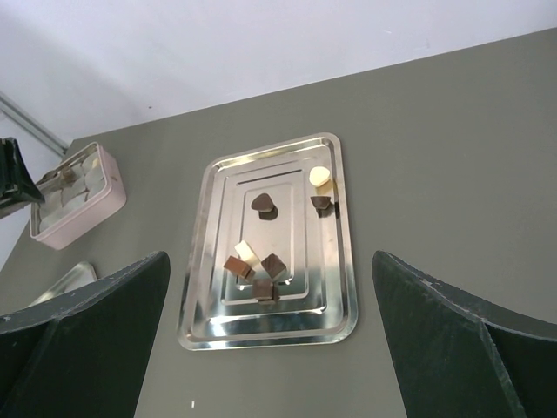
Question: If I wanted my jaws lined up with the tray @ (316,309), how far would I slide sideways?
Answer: Right by 5.3 centimetres

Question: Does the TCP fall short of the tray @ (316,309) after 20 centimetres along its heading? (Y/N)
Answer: N

